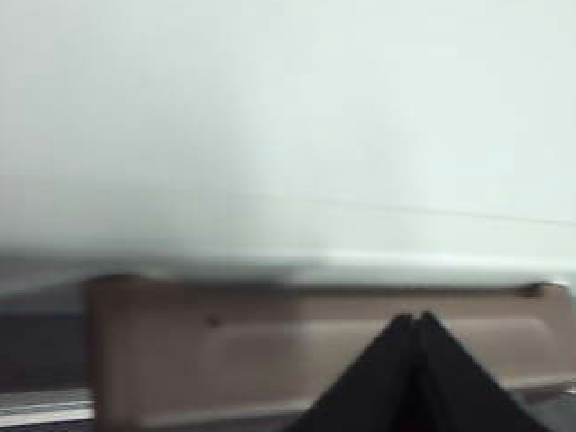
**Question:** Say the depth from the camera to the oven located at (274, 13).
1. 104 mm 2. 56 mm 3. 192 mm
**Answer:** 3.

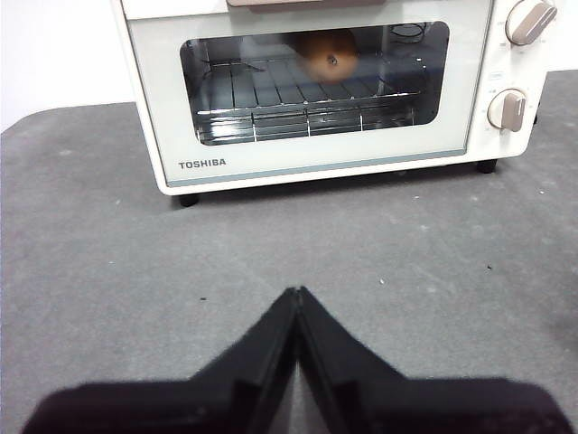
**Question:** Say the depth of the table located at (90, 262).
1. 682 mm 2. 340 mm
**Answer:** 2.

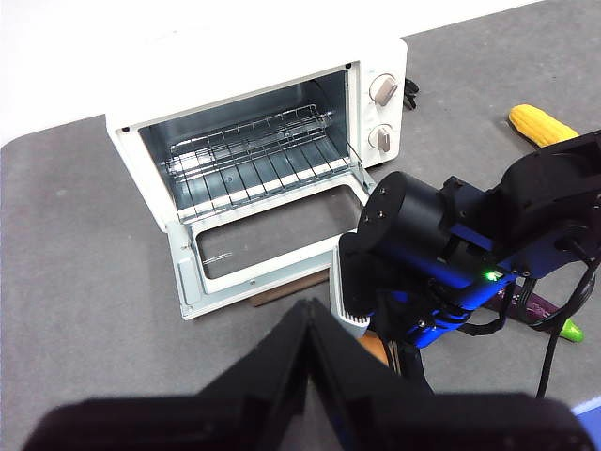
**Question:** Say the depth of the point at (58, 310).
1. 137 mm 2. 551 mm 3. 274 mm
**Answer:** 2.

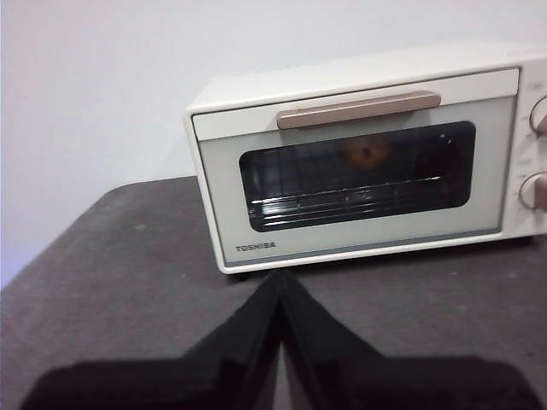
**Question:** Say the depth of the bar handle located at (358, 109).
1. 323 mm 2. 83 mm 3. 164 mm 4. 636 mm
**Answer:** 1.

